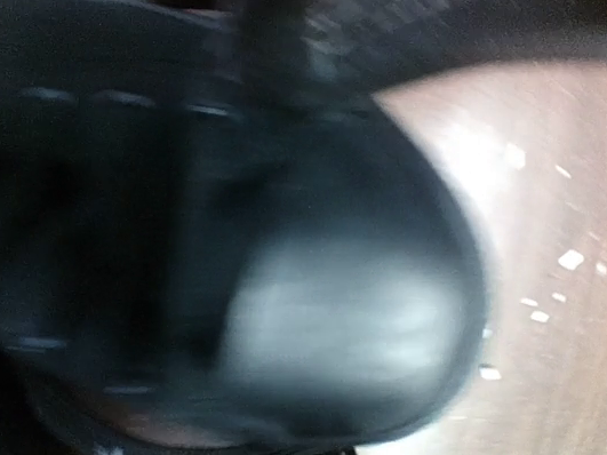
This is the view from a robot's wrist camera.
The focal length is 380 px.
Query: The blurred black toe cap at (336, 313): more than 4.6 cm from the lens or not? (Y/N)
Result: Y
Query: please estimate depth for the point at (602, 210)
In cm, please.
Result: 10.7
Query: Who's farther from the camera here, the point at (95, 378) or the point at (591, 445)?
Result: point at (591, 445)
Query: Is the point at (588, 193) more remote from the camera than the point at (327, 430)? (Y/N)
Result: Y
Query: The point at (452, 103): how much farther than the point at (196, 213) (cm)?
Result: 4.0
Query: How far does the point at (95, 378) sit from the blurred black toe cap at (336, 313) (cm)?
Result: 4.4
Query: What's the distance between the point at (327, 430) and the point at (588, 193) (cm)?
Result: 11.4
